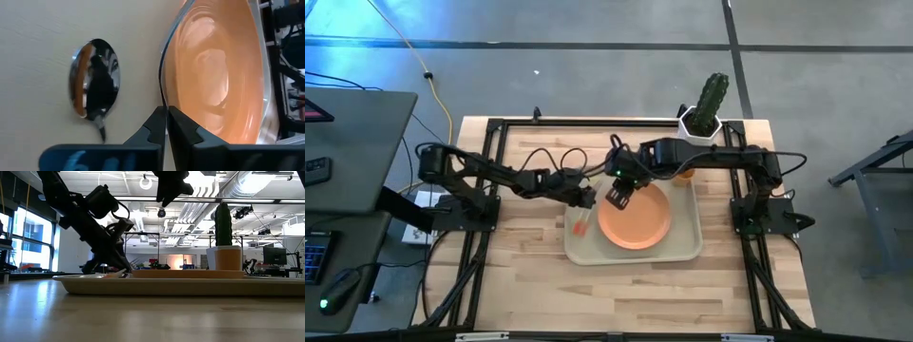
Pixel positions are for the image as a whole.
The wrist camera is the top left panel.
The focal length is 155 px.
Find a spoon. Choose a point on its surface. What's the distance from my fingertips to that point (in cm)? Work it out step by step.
Where the fingertips would meet: pixel (168, 113), depth ≈ 11.0 cm
Spoon: pixel (94, 91), depth ≈ 10.6 cm
Forward = object depth - fingertip depth = 10.6 - 11.0 = -0.4 cm
Right of the fingertips ≈ -5.1 cm
Down from the fingertips ≈ -1.6 cm
Distance = sqrt(forward^2 + right^2 + down^2) = sqrt((-0.4)^2 + (-5.1)^2 + (-1.6)^2) = 5.4 cm
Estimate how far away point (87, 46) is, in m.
0.106
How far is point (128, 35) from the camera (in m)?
0.131
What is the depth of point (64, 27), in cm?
9.8
